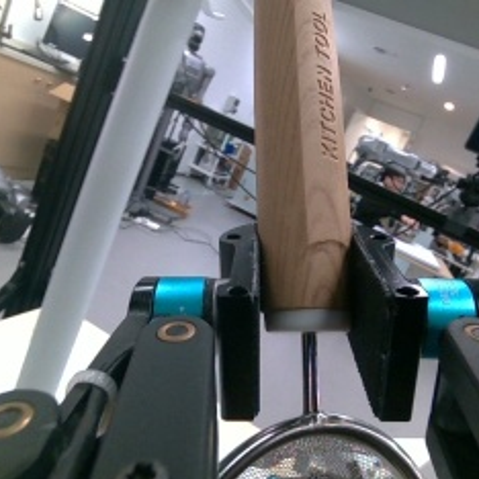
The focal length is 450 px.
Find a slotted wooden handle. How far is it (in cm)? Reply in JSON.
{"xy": [303, 205], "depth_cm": 10.3}
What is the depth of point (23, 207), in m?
2.266
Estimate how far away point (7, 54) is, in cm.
264.7
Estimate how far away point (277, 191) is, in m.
0.108
